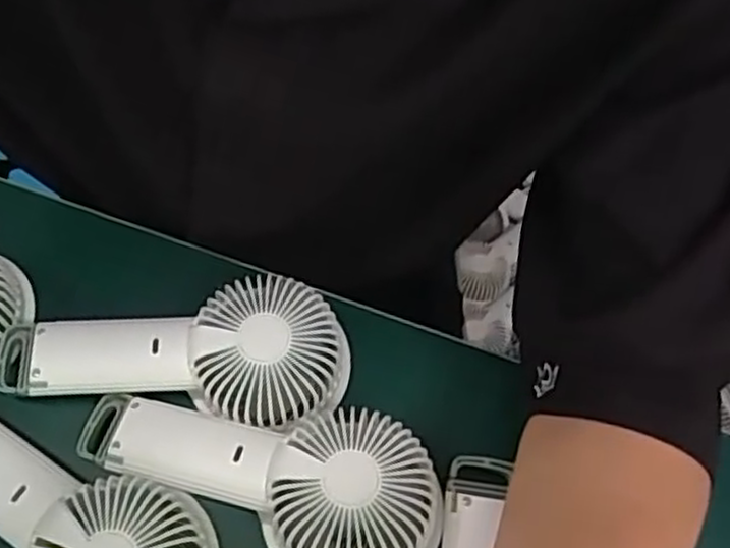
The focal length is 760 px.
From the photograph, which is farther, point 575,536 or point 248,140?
point 248,140

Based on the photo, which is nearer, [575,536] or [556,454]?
[575,536]

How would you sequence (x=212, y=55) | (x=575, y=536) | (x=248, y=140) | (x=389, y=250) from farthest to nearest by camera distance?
(x=389, y=250) → (x=248, y=140) → (x=212, y=55) → (x=575, y=536)

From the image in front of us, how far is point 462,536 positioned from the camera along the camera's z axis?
370mm

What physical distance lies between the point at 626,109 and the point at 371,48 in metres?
0.098

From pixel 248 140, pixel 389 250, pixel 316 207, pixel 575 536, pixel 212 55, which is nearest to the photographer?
pixel 575 536

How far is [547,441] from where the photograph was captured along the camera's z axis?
33.0cm

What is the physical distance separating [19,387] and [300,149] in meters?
0.199

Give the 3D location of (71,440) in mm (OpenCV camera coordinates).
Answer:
(-153, 87, 388)

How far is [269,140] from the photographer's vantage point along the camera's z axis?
0.333 m

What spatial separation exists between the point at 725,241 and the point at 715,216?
13 millimetres

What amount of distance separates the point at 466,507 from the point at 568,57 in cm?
21.7

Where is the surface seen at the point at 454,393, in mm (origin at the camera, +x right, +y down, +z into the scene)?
(48, 64, 408)

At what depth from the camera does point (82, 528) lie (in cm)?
34.5

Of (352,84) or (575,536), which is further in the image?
(352,84)

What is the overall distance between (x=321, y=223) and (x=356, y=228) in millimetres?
19

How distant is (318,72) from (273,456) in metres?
0.185

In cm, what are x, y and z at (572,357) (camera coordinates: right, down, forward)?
(9.1, 3.6, 33.7)

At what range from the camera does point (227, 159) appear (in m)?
0.352

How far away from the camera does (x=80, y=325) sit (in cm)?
39.9

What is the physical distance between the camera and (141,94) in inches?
12.45

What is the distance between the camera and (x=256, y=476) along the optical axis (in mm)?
365

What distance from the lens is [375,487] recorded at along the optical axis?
35.3 cm
